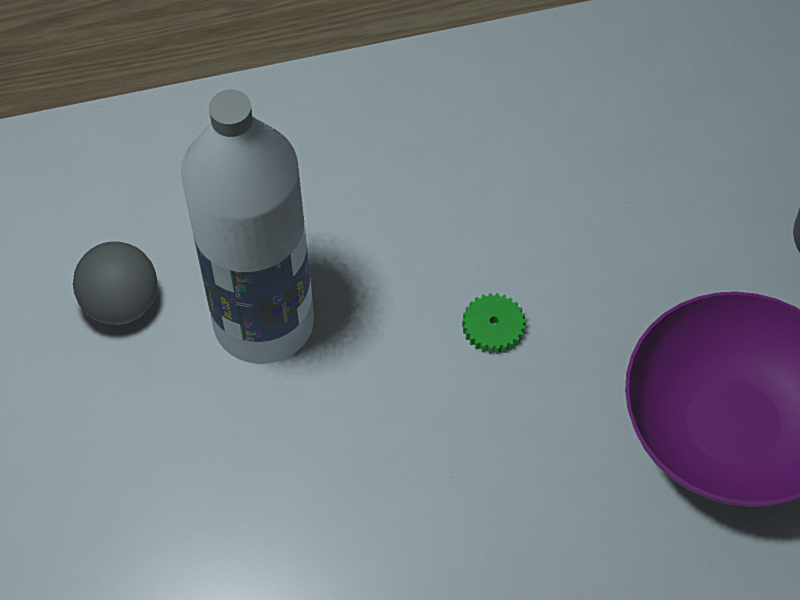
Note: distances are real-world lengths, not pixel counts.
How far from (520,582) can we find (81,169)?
1.818 ft

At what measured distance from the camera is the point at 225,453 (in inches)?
55.30

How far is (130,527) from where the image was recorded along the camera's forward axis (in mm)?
1373

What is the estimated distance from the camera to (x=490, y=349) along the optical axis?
1441 millimetres

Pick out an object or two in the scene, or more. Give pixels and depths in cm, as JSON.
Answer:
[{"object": "bowl", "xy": [722, 397], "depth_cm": 142.3}, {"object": "bottle", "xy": [249, 232], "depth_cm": 126.1}]

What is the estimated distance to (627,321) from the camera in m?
1.464

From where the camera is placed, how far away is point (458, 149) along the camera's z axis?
1.553m

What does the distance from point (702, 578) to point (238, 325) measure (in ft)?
1.399

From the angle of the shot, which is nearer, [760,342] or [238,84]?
[760,342]

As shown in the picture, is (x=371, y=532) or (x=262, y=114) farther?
(x=262, y=114)

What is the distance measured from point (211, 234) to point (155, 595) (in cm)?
29.7

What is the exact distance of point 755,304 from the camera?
4.653ft

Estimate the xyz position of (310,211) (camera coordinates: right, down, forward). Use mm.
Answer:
(-80, -80, 1521)

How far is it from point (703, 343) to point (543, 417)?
0.151 m

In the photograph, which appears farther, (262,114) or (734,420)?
(262,114)

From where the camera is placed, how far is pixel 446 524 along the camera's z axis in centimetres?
137.2

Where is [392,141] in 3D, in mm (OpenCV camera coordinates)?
(-7, -146, 1558)

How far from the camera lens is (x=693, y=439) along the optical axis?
140.4 centimetres
